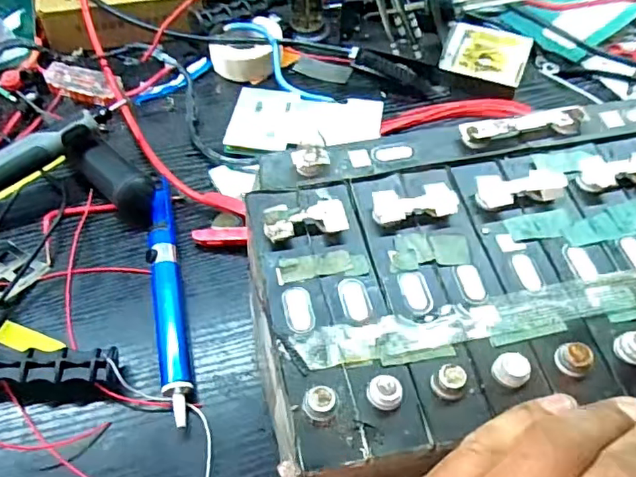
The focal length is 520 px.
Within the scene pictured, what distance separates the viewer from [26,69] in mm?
470

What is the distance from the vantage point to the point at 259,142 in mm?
434

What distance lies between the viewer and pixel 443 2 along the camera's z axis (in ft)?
1.545

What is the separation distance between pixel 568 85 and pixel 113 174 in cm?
39.4

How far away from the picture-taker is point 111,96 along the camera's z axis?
467 mm

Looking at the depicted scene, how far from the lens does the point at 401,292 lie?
0.824 feet

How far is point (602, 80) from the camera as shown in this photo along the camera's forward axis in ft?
1.681

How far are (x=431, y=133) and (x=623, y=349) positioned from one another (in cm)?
15.3

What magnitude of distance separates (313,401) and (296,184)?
0.126m

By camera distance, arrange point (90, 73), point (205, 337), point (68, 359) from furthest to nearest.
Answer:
point (90, 73) → point (205, 337) → point (68, 359)

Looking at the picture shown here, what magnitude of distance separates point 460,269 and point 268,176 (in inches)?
4.45

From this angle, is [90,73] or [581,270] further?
[90,73]

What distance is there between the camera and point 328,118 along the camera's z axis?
446 mm

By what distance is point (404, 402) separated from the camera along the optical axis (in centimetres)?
21.7

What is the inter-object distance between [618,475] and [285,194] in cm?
19.1

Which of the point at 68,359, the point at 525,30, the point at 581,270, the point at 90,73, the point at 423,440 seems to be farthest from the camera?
the point at 525,30

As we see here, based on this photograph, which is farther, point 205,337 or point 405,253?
point 205,337

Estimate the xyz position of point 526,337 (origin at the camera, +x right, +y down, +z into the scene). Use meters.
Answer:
(0.094, 0.046, 0.240)

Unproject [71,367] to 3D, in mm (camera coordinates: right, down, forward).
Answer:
(-148, 78, 296)

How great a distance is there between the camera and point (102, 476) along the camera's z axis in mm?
279

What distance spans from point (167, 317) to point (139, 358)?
0.034 m

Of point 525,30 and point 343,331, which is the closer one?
point 343,331

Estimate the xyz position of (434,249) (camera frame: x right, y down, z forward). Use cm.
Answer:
(5.7, 0.7, 26.7)
